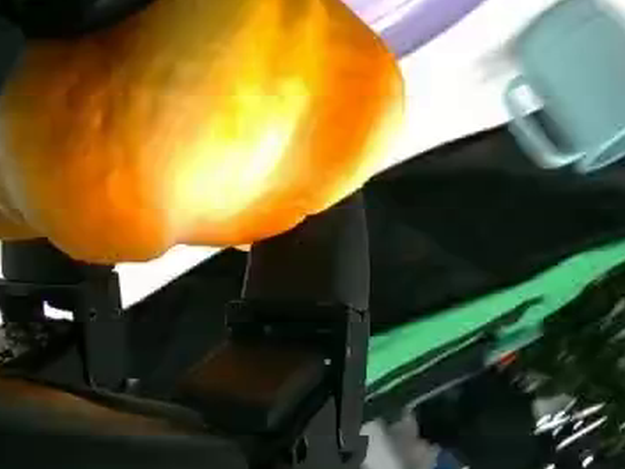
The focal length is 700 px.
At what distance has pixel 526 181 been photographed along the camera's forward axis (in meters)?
0.932

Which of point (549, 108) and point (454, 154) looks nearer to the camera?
point (549, 108)

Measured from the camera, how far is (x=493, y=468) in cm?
294.3

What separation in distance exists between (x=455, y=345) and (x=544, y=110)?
787mm

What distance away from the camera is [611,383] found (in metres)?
3.763

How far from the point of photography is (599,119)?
43.6 centimetres

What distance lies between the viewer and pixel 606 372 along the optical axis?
3.769m

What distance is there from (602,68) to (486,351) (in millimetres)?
994

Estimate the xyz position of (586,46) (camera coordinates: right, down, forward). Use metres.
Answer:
(0.167, -0.115, 0.444)

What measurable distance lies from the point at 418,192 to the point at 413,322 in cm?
17.7

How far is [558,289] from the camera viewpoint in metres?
1.099

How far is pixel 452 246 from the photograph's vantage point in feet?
2.887

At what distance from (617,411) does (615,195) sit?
10.715 ft

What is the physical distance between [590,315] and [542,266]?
3192 mm

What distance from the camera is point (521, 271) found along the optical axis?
0.882 m

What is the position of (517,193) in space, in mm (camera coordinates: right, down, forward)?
(264, -52, 923)

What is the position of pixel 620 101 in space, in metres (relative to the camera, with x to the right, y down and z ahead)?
(0.182, -0.079, 0.430)

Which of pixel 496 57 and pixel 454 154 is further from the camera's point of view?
pixel 454 154

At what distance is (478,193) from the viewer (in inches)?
36.10

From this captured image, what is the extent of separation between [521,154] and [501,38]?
0.520 metres
